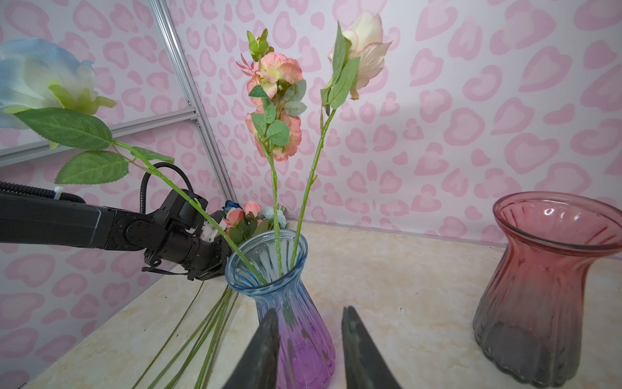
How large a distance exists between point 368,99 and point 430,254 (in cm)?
36.6

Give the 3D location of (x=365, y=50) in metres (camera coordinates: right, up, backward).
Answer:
(0.063, 0.152, -0.243)

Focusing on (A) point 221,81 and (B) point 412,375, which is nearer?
(B) point 412,375

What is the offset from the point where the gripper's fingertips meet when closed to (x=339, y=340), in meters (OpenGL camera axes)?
(0.053, -0.185, -0.283)

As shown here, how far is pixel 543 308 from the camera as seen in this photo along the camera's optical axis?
9.25 inches

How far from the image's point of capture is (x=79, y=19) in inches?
21.25

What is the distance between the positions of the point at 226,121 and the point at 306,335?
2.279 ft

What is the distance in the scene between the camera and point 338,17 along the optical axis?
1.573ft

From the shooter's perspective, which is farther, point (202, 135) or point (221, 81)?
point (202, 135)

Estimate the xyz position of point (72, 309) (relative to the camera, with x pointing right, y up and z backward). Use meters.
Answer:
(-0.601, -0.269, -0.551)

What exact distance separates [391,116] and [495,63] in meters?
0.19

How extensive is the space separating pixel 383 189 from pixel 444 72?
0.900 feet

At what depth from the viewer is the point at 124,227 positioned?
0.33 meters

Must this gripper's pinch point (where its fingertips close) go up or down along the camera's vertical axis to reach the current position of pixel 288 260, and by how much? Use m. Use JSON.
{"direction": "down", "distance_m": 0.034}

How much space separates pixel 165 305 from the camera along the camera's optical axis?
1.763 feet

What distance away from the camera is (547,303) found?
0.23 metres

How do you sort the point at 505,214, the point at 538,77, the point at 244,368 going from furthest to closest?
the point at 538,77 → the point at 505,214 → the point at 244,368

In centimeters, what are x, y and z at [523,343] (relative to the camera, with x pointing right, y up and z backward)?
(25.8, -16.6, -26.1)

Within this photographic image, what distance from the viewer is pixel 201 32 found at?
2.163 ft

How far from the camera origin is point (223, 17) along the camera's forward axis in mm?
607

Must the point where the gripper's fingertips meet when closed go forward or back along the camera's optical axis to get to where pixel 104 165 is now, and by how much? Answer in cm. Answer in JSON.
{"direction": "forward", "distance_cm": 11.5}

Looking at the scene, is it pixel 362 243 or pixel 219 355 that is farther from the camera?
pixel 362 243

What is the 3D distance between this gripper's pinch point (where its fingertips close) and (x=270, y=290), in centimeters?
13.9

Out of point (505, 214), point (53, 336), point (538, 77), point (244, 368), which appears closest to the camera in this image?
point (244, 368)

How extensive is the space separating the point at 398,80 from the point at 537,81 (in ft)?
0.74

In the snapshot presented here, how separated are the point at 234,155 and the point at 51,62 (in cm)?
63.0

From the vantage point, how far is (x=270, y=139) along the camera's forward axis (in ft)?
0.89
